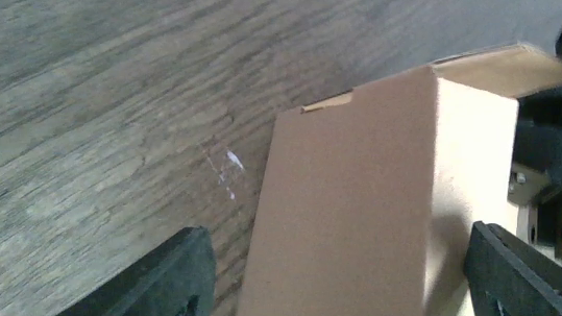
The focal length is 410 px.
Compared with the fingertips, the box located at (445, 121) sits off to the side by 3 cm to the right.
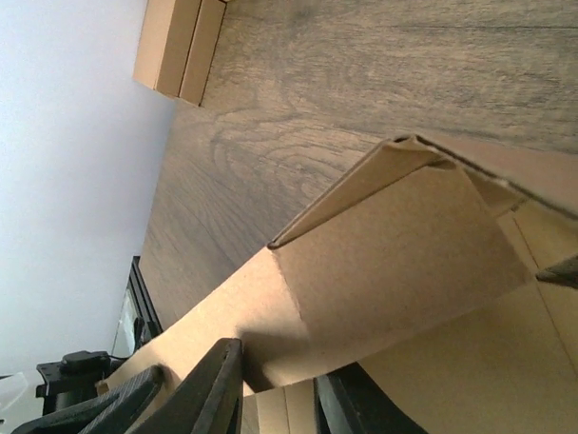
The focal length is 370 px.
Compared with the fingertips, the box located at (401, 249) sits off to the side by 2 cm to the right.
